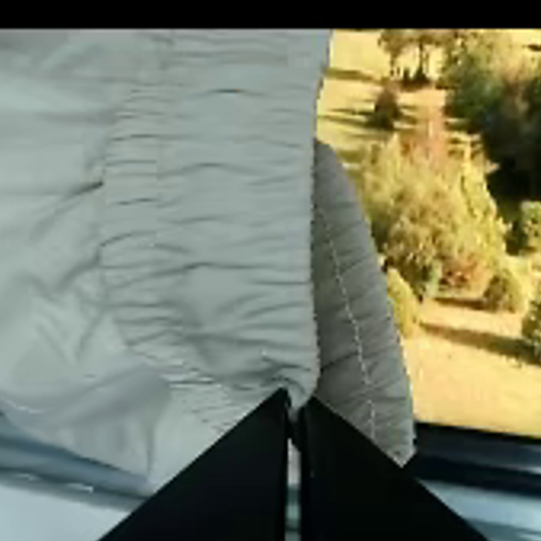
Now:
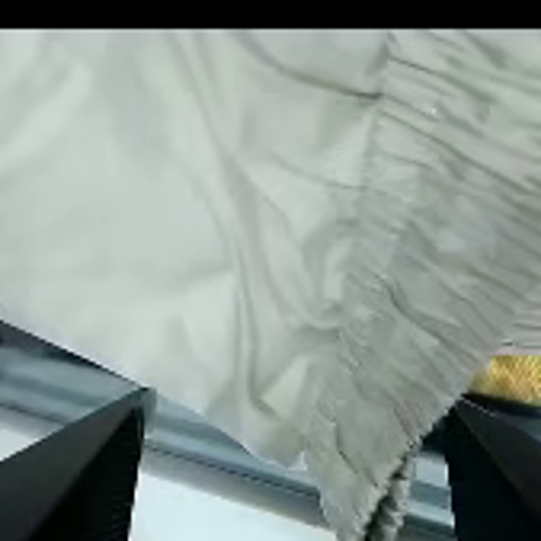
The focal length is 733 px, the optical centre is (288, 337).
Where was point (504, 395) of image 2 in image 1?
[467, 429]
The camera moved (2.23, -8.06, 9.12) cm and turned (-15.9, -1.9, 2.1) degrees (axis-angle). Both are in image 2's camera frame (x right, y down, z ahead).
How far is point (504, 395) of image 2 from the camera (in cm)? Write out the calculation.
In image 1: (467, 429)
Lens distortion: small
Corrected for the turn = (467, 429) rotated by (15.9, 1.9, -2.1) degrees = (494, 217)
Disparity in y = 217 - 395 = -178 px
Pixels from centre = 217 - 337 = -120 px
Depth = (focal length * move down - pixels from centre * move ahead) / disparity = (733 * (-8.06) - (-120) * 9.12) / (-178) = (-5907.98 - (-1094.4)) / (-178) = -4813.58 / (-178) = 27.0 cm
